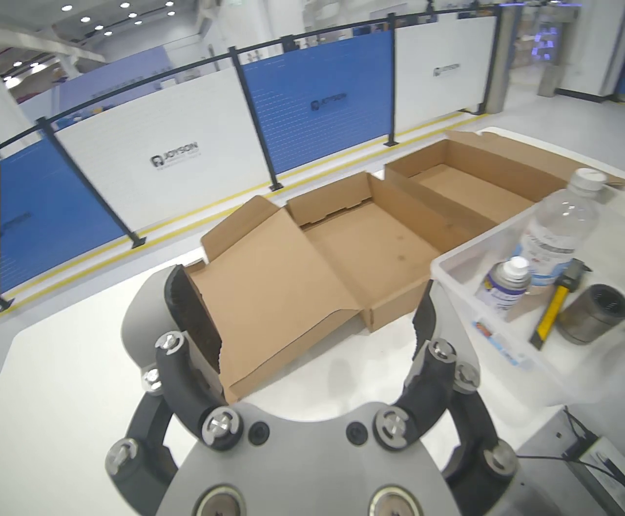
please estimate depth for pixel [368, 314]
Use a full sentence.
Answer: The distance from the camera to pixel [368, 314] is 0.31 meters.
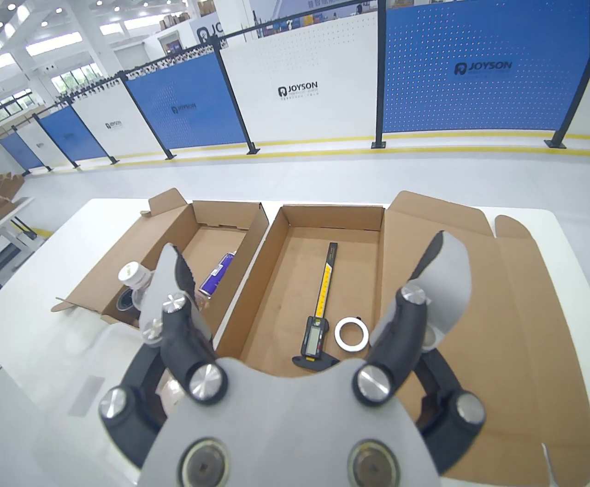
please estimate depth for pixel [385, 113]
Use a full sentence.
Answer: The distance from the camera to pixel [385, 113] is 2.01 meters.
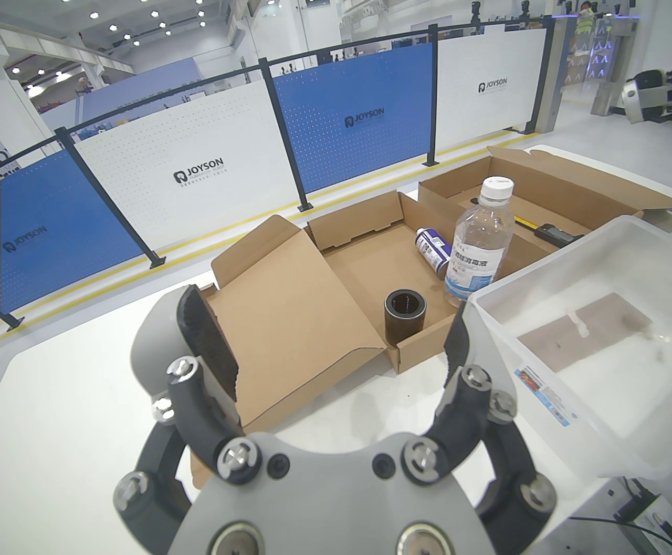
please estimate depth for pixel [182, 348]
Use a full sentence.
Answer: The distance from the camera to pixel [182, 348] is 0.09 meters.
